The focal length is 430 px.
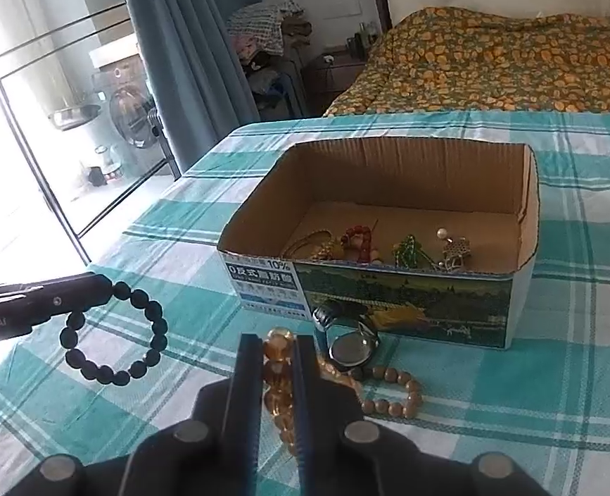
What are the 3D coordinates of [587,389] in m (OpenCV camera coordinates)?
(0.228, 0.115, 0.280)

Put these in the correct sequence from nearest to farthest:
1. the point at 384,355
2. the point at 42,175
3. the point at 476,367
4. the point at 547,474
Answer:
1. the point at 547,474
2. the point at 476,367
3. the point at 384,355
4. the point at 42,175

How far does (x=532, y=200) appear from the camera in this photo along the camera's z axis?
37.0cm

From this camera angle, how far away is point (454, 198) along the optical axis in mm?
492

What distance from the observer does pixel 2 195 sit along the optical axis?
271.3 centimetres

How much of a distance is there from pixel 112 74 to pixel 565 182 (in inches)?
110.59

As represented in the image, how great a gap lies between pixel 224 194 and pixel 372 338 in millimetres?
404

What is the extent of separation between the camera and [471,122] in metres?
0.69

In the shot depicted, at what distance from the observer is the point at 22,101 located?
8.309ft

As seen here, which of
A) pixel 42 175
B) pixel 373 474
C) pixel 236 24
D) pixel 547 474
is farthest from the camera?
pixel 236 24

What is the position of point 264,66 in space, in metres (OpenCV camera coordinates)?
(-0.225, -1.042, 2.330)

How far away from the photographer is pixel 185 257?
56.8cm

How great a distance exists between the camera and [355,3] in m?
2.32

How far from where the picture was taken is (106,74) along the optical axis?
2561 millimetres

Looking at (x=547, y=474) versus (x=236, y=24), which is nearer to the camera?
(x=547, y=474)

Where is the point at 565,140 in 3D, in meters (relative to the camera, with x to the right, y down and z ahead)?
(0.412, -0.162, 0.575)

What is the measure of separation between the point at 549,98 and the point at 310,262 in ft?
4.79

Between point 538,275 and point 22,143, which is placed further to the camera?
point 22,143

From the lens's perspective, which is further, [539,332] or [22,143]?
[22,143]

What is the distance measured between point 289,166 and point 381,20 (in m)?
2.16

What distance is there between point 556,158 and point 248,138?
596 mm

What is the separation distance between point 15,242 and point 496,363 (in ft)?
9.98

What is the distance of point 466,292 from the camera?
1.035 feet
